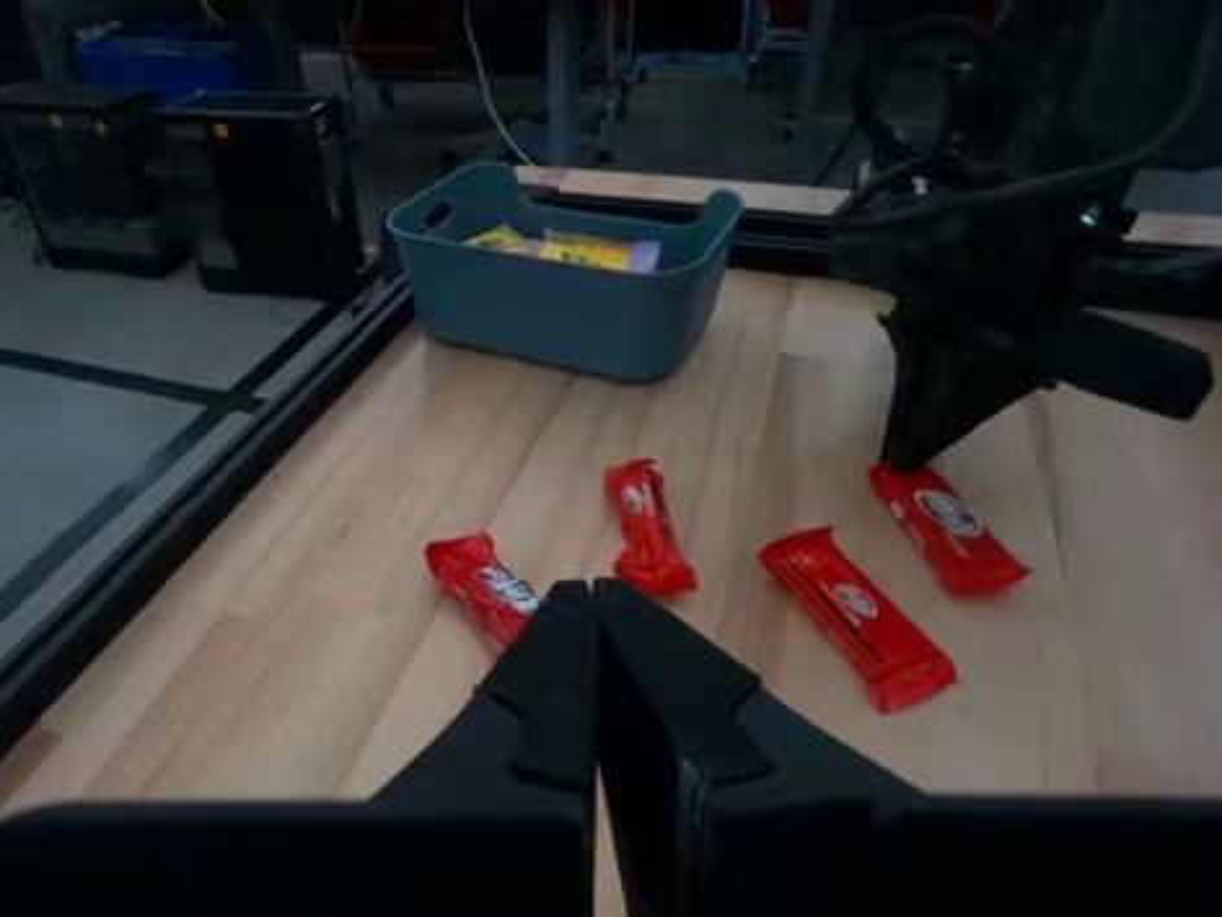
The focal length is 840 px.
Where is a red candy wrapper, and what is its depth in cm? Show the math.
Position in the image: (886, 646)
Opposite edges: (796, 535), (924, 698)
Size in the image = sqrt((924 - 796)^2 + (698 - 535)^2) = 207 px
Actual size: about 8.5 cm
Distance from the camera = focal length * actual size / size in the image = 840 * 8.5 / 207 = 34.5 cm
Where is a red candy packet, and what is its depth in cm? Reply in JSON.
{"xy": [638, 501], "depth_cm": 39.1}
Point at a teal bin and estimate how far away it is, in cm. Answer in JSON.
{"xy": [552, 312], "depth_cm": 49.4}
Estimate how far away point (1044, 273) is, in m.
0.34
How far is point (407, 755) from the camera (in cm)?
31.5
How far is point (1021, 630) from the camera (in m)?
0.34
